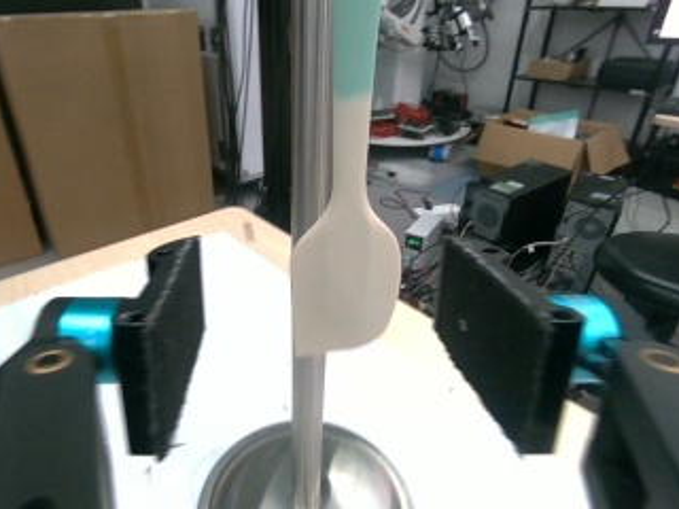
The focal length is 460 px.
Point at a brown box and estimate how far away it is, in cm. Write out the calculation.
Location: (100, 68)
Opposite edges: (23, 138), (203, 83)
Size in pixels = sqrt((203 - 23)**2 + (138 - 83)**2) = 188 px
Real size ~ 76.2 cm
Depth = focal length * real size / size in pixels = 460 * 76.2 / 188 = 186.4 cm
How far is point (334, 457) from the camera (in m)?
0.344
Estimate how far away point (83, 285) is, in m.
0.566
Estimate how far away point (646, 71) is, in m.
2.267
